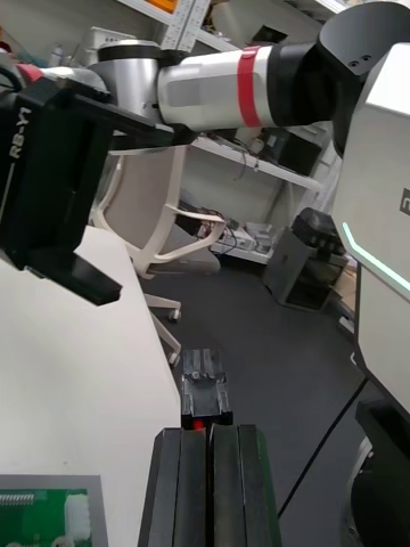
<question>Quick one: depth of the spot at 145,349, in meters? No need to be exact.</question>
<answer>0.75 meters.</answer>
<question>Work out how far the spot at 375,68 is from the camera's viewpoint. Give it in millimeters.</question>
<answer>326 millimeters.</answer>
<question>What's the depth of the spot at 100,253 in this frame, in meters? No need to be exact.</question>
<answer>1.00 meters.</answer>
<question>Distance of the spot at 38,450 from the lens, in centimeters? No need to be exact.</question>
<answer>51 centimeters.</answer>
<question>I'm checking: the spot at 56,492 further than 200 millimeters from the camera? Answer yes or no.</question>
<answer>Yes.</answer>
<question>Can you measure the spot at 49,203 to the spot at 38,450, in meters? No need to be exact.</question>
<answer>0.34 meters.</answer>
